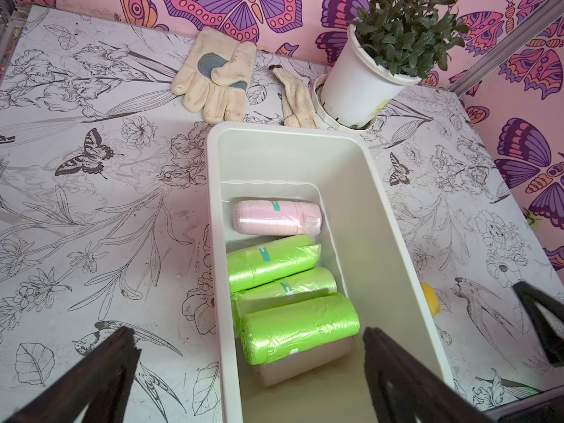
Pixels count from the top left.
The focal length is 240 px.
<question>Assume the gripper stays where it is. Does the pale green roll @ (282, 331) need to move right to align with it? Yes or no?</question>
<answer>no</answer>
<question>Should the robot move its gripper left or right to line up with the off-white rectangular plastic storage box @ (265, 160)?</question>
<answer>right</answer>
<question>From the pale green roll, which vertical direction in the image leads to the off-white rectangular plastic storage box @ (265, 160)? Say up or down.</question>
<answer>up</answer>
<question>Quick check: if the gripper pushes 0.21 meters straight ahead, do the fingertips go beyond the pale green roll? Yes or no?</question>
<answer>yes</answer>
